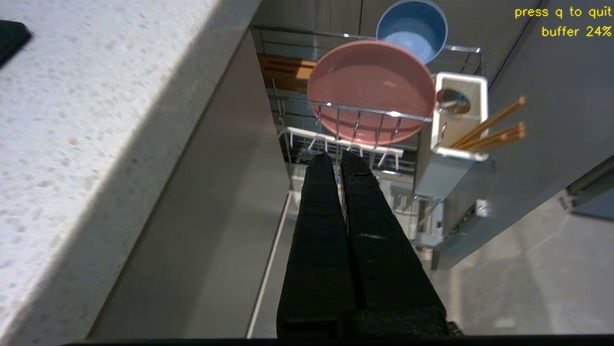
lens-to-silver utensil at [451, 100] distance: 47.4 cm
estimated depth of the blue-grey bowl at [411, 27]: 54.5 cm
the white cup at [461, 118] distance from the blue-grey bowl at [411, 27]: 19.6 cm
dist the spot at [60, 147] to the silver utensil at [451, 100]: 48.1 cm
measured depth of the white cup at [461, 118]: 46.4 cm
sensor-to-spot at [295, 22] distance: 61.3 cm
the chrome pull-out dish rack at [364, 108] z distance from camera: 50.6 cm
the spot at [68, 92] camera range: 15.9 cm
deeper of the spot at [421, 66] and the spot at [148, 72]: The spot at [421, 66]
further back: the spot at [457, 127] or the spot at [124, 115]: The spot at [457, 127]
